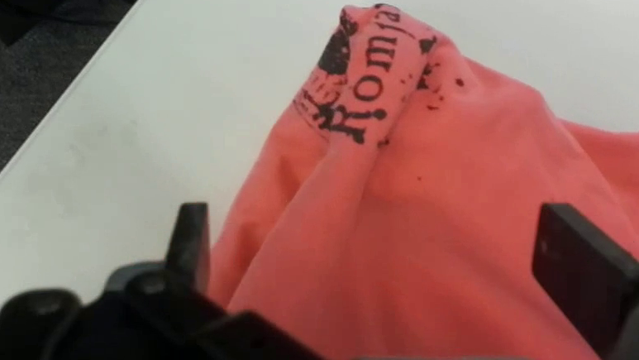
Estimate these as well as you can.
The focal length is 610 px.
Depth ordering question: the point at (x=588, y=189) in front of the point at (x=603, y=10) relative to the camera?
yes

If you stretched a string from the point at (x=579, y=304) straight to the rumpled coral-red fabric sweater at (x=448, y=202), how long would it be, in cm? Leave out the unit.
10.8

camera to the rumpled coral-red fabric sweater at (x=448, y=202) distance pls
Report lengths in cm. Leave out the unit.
25.3

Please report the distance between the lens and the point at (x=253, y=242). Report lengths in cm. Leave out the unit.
28.2

